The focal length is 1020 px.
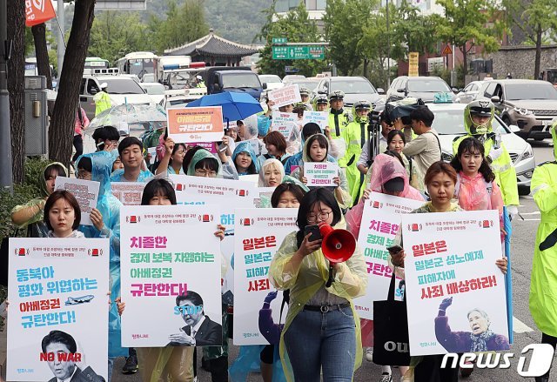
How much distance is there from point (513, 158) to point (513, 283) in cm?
734

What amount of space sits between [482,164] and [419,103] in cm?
314

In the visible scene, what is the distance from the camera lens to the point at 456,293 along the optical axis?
19.1 ft

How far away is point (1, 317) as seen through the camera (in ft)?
26.2

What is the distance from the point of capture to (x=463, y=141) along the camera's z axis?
7.49 m

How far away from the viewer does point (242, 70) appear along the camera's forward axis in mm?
37812

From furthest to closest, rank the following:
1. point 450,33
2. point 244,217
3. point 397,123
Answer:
point 450,33, point 397,123, point 244,217

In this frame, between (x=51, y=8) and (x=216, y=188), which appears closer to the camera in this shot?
(x=216, y=188)

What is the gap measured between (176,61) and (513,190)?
4423cm

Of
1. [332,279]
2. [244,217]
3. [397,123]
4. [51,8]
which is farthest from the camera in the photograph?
[51,8]

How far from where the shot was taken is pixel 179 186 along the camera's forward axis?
24.9 feet

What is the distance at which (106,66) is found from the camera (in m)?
64.1

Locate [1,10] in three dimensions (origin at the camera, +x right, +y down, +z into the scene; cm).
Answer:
(-277, -180, 1013)

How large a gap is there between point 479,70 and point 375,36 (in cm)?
723

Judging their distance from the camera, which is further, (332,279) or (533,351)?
(533,351)

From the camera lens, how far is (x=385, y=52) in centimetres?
6456

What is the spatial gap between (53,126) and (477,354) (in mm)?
10568

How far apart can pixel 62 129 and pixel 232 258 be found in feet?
29.3

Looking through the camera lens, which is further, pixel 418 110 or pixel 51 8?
pixel 51 8

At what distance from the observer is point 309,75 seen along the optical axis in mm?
79562

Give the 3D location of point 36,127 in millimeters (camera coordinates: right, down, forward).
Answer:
(-3219, -847, 13539)

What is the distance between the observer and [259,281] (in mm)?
6484

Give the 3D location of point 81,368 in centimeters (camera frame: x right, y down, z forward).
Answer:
(-111, 100, 574)
